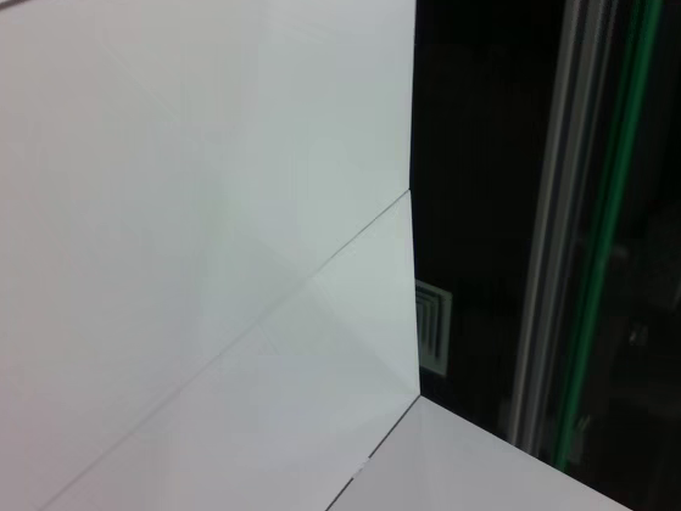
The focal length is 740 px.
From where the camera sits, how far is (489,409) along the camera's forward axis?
11.080 feet

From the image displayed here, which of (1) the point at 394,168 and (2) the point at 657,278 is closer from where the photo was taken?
(1) the point at 394,168

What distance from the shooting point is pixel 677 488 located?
3.054 m

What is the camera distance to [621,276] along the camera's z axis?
9.000ft

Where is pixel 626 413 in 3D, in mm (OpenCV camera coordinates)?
(1156, 639, 3040)

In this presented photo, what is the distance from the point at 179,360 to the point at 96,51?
297mm

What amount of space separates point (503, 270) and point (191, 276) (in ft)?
7.866

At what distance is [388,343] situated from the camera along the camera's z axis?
106.6cm

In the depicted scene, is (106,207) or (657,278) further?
(657,278)

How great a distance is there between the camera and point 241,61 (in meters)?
0.642

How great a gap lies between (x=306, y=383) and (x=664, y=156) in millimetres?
1956

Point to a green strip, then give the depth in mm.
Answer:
(610, 211), 2574 mm

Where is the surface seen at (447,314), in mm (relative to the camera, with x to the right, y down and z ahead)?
(468, 259, 3244)

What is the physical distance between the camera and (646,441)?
120.00 inches

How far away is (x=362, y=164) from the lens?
86.1 centimetres

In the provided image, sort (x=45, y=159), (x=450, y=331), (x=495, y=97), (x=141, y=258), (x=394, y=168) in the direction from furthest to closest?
(x=450, y=331) > (x=495, y=97) > (x=394, y=168) > (x=141, y=258) > (x=45, y=159)

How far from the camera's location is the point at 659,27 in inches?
88.64

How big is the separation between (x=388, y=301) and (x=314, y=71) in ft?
1.290
